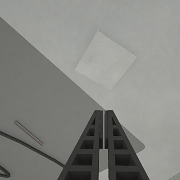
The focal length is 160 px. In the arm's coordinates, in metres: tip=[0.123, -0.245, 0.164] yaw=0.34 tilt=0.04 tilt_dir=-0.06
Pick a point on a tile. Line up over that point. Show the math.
Tile: at (105, 61)
Spot straight below the gripper: (101, 66)
Offset right in the picture ~ 0.005 m
Offset up in the picture ~ 0.007 m
Picture right, in the arm's axes = (cos(yaw), sin(yaw)) = (cos(0.34), sin(0.34)) = (0.943, 0.333)
Picture up, in the arm's axes = (-sin(yaw), cos(yaw)) = (-0.333, 0.943)
Move = offset right * picture right + offset up * picture up = 0.005 * (0.943, 0.333) + 0.007 * (-0.333, 0.943) = (0.002, 0.008) m
New position = tip + move = (0.123, -0.245) + (0.002, 0.008) = (0.125, -0.237) m
Length of the move = sqrt(0.002**2 + 0.008**2) = 0.008 m
Lined up before the move (within 0.02 m)? 0.008 < 0.02, so yes
